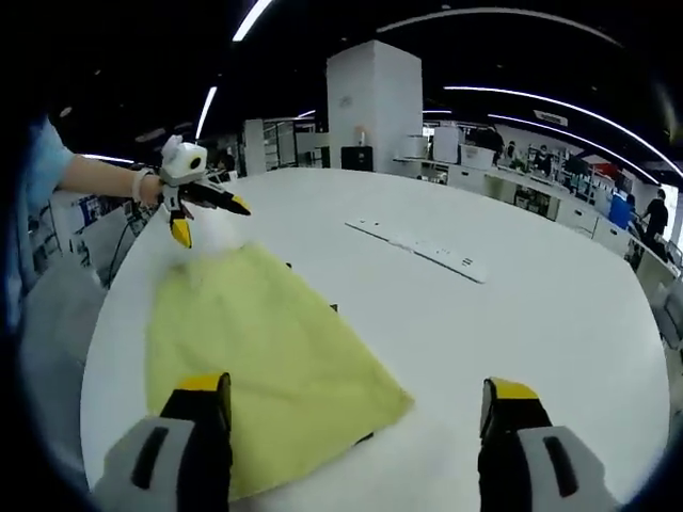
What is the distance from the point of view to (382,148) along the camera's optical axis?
2454 mm

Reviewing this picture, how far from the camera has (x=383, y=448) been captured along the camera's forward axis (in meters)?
0.117

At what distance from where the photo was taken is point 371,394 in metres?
0.150

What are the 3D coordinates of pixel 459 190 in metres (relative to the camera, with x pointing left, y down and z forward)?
(-0.424, -0.337, 0.794)

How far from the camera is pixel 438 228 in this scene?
1.418ft

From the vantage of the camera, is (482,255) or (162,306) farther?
(482,255)

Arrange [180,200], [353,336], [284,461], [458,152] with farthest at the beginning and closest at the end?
[458,152], [180,200], [353,336], [284,461]

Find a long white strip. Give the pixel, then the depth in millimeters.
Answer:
(422, 248), 358 millimeters

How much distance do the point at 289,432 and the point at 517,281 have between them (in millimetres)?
336

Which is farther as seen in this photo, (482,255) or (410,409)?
(482,255)

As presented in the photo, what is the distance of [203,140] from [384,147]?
489.9 centimetres

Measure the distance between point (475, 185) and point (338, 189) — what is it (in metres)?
1.691

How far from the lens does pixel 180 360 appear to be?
0.546ft

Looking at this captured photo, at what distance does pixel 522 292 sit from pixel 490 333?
0.111 metres

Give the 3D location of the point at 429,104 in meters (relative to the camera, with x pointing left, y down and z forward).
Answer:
(-1.902, -4.296, 4.261)

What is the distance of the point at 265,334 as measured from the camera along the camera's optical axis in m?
0.205

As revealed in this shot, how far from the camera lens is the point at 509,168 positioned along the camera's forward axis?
3.573 meters

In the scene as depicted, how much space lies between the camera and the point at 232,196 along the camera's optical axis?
0.356m
